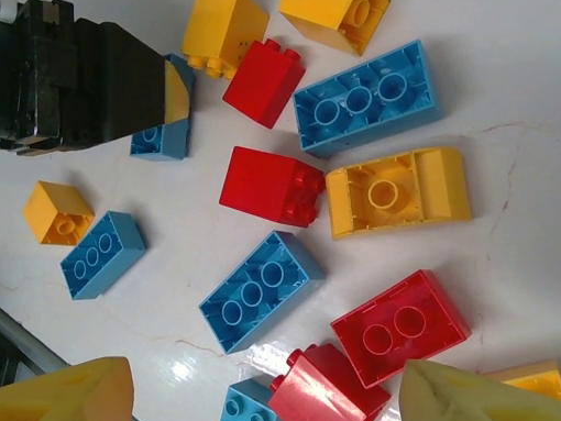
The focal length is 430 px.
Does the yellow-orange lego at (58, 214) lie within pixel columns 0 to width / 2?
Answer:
yes
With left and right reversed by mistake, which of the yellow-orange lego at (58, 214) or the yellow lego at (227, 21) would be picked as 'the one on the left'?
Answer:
the yellow lego
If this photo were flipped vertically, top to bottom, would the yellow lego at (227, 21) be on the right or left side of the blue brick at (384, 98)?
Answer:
left
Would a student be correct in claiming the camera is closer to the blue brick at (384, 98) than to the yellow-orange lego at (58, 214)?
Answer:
yes
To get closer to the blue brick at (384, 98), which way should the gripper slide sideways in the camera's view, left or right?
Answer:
right
